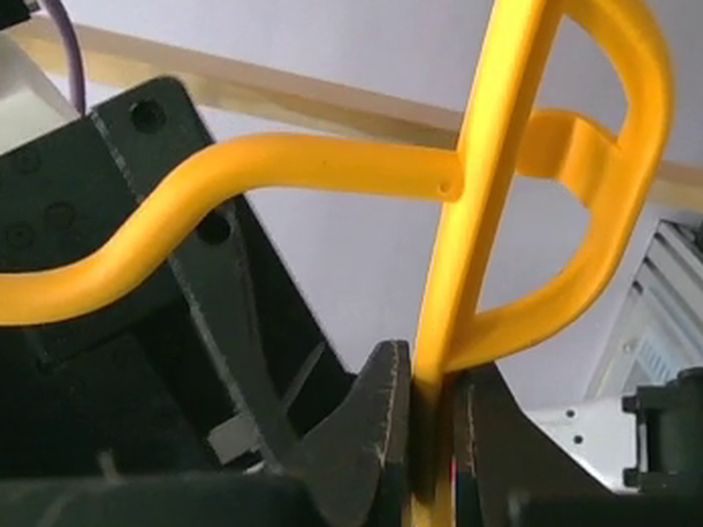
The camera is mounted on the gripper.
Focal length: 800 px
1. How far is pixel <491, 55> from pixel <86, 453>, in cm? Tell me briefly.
The distance separating pixel <491, 55> and pixel <86, 453> is roughly 14.0 cm.
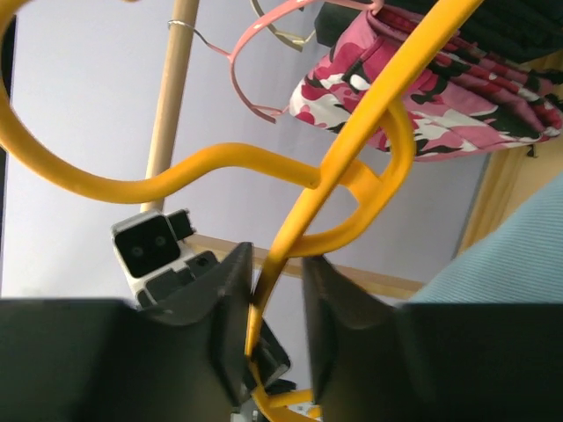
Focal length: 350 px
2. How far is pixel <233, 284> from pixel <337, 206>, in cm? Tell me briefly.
The distance separating pixel <233, 284> and pixel <337, 206> is roughly 63.5 cm.
